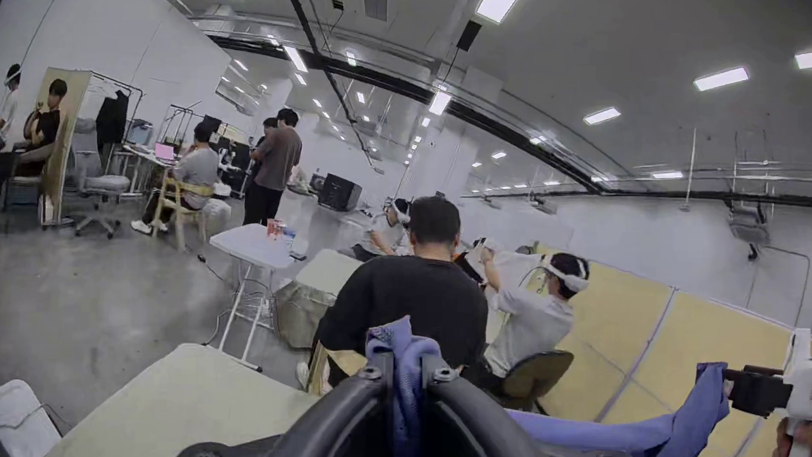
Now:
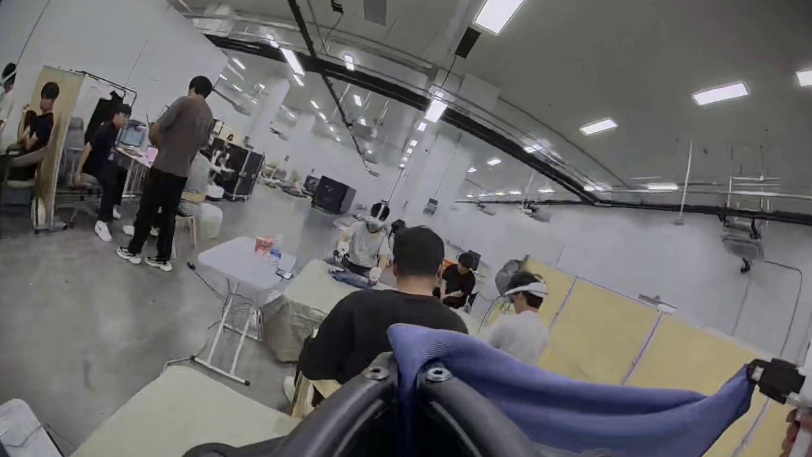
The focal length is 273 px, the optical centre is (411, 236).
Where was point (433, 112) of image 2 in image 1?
[437, 104]
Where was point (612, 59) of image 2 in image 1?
[612, 47]
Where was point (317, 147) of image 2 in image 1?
[322, 146]
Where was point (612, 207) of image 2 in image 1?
[618, 196]
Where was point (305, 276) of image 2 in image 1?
[317, 262]
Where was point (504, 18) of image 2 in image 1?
[504, 7]
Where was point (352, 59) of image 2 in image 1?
[354, 55]
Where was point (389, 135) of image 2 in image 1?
[393, 132]
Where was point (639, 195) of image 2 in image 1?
[645, 184]
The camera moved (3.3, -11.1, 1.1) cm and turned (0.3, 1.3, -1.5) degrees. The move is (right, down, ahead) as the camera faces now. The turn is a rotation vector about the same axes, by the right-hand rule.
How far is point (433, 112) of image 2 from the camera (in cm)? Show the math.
Same point in image 1: (437, 104)
Lens distortion: too large to triangulate
Depth by eye ≈ 519.3 cm
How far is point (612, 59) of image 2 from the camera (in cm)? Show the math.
Same point in image 1: (612, 47)
Lens distortion: too large to triangulate
Depth by eye ≈ 293.7 cm
